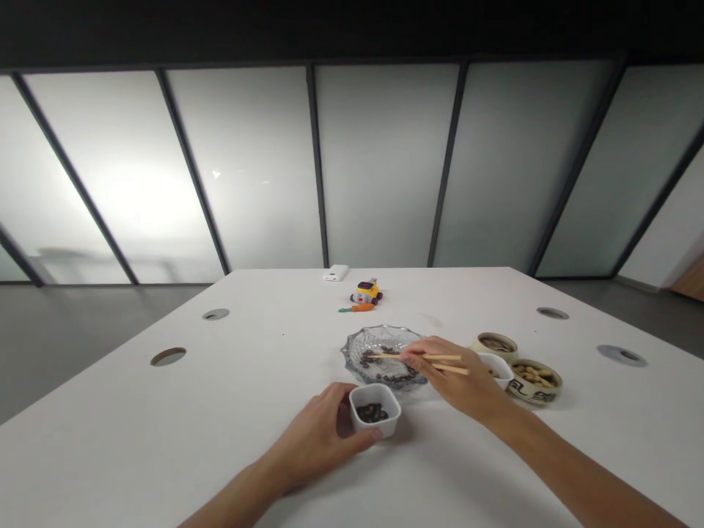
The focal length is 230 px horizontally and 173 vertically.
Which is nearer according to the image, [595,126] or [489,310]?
[489,310]

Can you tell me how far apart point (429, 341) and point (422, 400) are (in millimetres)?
172

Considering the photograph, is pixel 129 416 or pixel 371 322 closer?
pixel 129 416

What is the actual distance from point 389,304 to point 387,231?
3.352 ft

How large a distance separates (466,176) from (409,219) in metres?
0.72

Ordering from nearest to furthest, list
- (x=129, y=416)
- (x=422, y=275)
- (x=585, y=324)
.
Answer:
1. (x=129, y=416)
2. (x=585, y=324)
3. (x=422, y=275)

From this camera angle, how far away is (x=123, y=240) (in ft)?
7.54

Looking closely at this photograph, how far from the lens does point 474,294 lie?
74.5 cm

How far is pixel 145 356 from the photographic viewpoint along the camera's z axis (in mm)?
494

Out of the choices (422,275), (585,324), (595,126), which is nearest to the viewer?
(585,324)

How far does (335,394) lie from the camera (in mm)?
315

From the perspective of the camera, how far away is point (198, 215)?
80.71 inches

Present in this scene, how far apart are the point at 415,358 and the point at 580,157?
254.7 centimetres

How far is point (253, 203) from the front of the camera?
189.6 centimetres

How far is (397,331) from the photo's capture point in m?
0.51

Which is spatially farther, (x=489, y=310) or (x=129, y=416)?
(x=489, y=310)

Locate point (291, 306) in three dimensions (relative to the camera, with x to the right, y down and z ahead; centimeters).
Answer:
(-18.2, 17.2, 69.0)

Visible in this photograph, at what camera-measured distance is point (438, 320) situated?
61.3 centimetres

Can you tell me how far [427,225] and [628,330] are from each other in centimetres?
149.7

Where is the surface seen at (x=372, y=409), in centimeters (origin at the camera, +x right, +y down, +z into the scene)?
(3.2, 29.9, 35.2)

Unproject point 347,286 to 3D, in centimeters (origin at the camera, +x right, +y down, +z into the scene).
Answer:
(-1.3, 10.4, 82.0)

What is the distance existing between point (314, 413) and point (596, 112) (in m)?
2.65

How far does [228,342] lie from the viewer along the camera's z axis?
533 mm
